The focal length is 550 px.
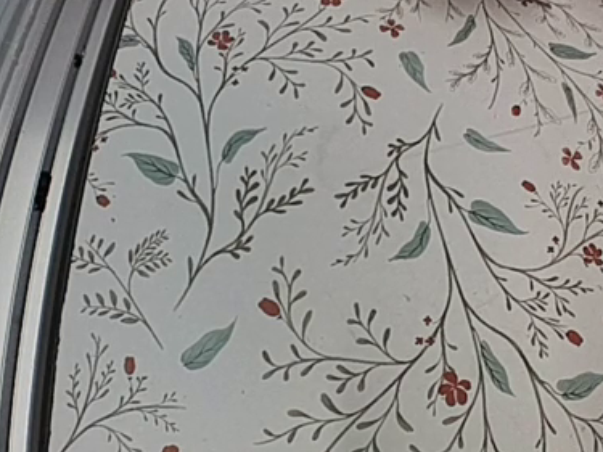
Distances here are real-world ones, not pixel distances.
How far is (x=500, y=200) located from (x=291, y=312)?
0.398ft

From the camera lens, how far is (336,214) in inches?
10.49

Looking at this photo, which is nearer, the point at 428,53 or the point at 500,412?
the point at 500,412

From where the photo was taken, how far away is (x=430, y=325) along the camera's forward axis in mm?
243

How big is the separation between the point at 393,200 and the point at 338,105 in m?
0.06

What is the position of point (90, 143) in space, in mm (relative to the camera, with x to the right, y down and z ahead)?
(-117, -46, 287)

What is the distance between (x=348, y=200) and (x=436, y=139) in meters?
0.06

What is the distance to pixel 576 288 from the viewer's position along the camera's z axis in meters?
0.25

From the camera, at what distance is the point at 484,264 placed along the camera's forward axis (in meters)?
0.26

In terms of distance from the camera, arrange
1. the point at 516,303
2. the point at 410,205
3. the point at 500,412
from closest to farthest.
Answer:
the point at 500,412 → the point at 516,303 → the point at 410,205

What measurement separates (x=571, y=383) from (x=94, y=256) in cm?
23.9

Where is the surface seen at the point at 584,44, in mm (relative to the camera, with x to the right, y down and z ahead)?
(187, -121, 317)

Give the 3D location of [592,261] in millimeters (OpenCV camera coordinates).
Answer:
(150, 18, 255)

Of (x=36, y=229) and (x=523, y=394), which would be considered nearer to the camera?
(x=523, y=394)

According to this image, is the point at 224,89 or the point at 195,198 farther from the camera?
the point at 224,89

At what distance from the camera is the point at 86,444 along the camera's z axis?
221 millimetres

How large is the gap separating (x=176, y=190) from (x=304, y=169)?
6.6 cm

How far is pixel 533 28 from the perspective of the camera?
0.32 metres

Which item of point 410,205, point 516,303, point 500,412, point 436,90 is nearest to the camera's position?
point 500,412

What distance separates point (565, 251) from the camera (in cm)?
25.7

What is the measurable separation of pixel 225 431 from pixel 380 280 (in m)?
0.10

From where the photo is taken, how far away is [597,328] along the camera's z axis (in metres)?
0.24

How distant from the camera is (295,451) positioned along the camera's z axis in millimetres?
221
